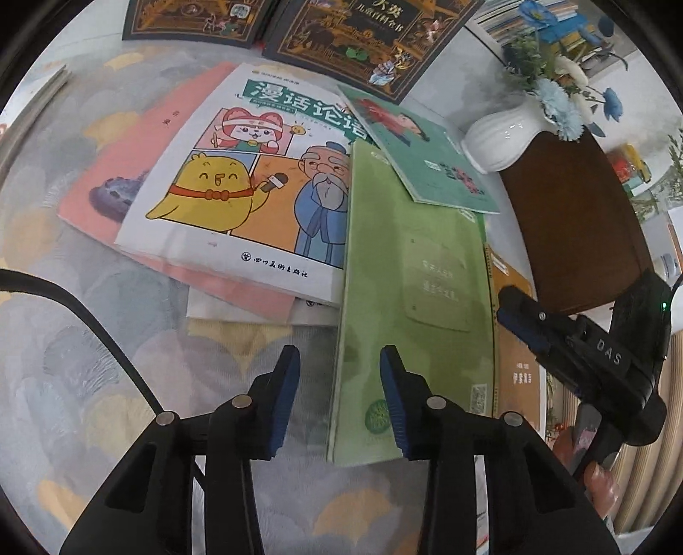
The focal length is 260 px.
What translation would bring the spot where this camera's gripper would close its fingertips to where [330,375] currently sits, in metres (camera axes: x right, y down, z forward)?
(-0.004, 0.017, 0.014)

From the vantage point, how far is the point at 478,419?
69 mm

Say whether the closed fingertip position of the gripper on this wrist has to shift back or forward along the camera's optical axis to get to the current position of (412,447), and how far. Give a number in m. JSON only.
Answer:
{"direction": "back", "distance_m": 0.068}

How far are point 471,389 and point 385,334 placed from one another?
0.10 metres

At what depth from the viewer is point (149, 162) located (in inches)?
4.69

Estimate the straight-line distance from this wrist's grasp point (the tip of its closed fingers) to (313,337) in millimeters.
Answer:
22

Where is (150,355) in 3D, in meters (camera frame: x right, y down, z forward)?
(-0.093, 0.035, 0.102)

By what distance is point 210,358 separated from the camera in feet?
0.38

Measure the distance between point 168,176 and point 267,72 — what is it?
0.512 ft

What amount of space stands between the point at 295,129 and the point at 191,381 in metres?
0.18

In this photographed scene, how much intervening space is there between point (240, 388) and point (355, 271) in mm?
89

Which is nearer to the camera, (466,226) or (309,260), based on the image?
(309,260)

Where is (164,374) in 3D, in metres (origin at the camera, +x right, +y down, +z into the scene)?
(-0.086, 0.044, 0.103)

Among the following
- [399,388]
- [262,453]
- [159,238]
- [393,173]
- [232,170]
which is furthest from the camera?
[393,173]

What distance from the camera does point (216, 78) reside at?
165 millimetres

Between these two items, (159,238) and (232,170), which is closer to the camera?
(159,238)

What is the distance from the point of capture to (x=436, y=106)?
355 millimetres

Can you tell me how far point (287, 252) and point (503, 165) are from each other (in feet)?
1.30

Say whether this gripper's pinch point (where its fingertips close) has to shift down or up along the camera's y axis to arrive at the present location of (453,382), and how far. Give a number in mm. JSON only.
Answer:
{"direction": "down", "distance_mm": 35}

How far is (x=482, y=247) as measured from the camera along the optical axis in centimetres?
24.6

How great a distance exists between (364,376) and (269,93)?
0.22 meters

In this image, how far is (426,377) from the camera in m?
0.15

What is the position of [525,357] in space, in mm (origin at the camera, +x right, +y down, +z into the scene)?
(232, 90, 254)

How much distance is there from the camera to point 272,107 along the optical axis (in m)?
0.17

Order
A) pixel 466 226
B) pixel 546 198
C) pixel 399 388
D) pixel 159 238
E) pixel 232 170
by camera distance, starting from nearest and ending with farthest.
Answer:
pixel 399 388 → pixel 159 238 → pixel 232 170 → pixel 466 226 → pixel 546 198

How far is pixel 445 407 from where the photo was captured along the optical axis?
0.07m

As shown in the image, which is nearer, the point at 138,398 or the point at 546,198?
the point at 138,398
